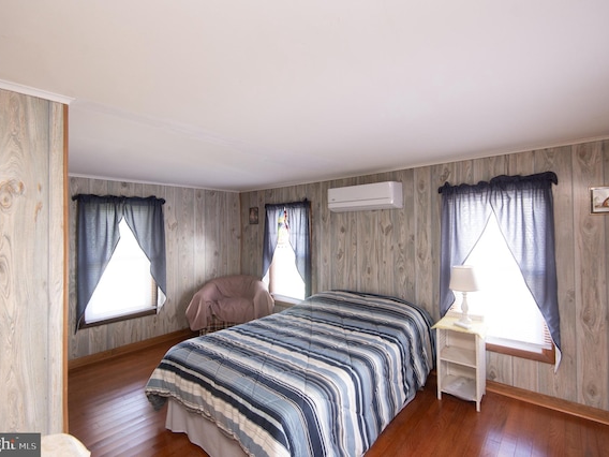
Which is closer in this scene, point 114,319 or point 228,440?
point 228,440

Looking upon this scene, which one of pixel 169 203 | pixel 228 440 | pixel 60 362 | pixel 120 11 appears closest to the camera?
pixel 120 11

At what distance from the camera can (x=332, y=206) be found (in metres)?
3.66

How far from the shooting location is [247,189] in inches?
196

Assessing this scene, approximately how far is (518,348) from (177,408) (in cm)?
300

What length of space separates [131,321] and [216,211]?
1.97m

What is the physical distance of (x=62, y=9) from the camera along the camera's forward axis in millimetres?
937

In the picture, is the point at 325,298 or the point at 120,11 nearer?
the point at 120,11

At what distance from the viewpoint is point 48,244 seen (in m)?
1.49

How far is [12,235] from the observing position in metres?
1.39

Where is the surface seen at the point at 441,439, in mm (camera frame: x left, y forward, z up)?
(-1013, 2149, -1560)

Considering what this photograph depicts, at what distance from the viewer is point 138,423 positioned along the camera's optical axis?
2.44 meters

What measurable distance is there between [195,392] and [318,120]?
202 cm

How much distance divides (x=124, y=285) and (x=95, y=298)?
1.14 ft

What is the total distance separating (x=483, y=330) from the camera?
2.54 metres

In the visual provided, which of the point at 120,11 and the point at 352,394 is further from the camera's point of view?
the point at 352,394

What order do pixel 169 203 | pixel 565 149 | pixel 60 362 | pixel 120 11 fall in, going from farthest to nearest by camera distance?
pixel 169 203
pixel 565 149
pixel 60 362
pixel 120 11

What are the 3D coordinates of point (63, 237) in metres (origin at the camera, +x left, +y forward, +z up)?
(1.25, 1.55, -0.05)

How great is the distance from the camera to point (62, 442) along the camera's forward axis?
1.19m

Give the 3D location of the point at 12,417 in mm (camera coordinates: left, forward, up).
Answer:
(1333, 1362, -864)

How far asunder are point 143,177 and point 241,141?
215cm

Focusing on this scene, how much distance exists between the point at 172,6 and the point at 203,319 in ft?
12.4

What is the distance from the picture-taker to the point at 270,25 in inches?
40.1
